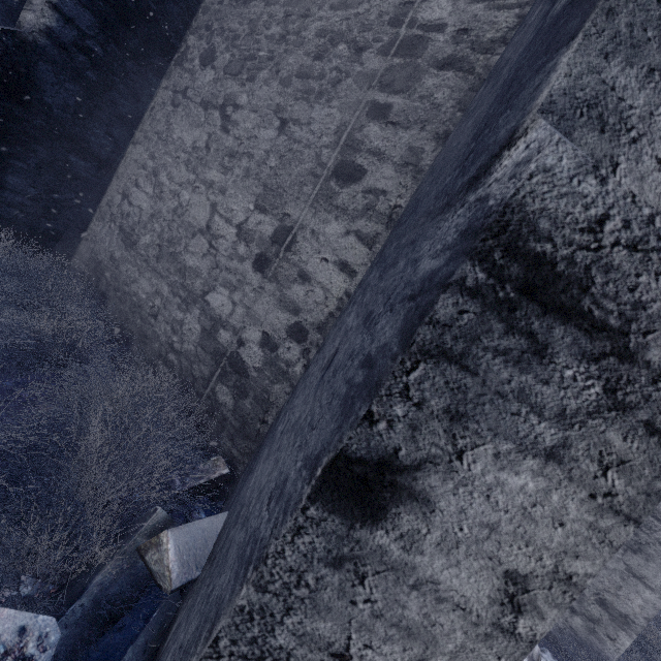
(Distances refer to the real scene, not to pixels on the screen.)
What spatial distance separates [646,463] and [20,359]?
375cm

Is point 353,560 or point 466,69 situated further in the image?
point 466,69

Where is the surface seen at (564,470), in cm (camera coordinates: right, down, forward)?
(46, 28, 65)

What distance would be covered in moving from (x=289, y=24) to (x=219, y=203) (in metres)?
1.78

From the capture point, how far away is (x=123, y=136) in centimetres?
399

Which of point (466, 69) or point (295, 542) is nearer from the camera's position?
point (295, 542)

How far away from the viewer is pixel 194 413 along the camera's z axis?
2.77 m

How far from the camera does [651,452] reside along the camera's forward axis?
644mm

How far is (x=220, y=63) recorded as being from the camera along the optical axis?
11.3ft

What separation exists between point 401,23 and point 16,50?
11.5ft

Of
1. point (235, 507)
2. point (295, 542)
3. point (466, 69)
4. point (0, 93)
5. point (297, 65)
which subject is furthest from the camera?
point (0, 93)

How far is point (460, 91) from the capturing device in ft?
7.08

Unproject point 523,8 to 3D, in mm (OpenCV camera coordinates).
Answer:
(1199, -2002, 2057)

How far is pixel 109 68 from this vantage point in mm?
3592

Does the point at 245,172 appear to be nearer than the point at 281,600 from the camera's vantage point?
No

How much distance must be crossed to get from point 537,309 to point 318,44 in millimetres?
3321

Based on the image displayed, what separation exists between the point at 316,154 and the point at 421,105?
32.9 inches

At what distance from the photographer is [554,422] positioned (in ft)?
2.08

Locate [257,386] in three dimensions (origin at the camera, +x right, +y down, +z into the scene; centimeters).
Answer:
(-55, 43, 252)

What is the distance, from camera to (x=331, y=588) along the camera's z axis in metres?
0.70

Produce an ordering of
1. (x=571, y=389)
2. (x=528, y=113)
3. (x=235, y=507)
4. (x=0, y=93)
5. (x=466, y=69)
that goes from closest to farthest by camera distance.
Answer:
(x=571, y=389) → (x=528, y=113) → (x=235, y=507) → (x=466, y=69) → (x=0, y=93)

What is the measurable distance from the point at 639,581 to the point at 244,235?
15.9 feet

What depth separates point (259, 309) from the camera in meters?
2.64
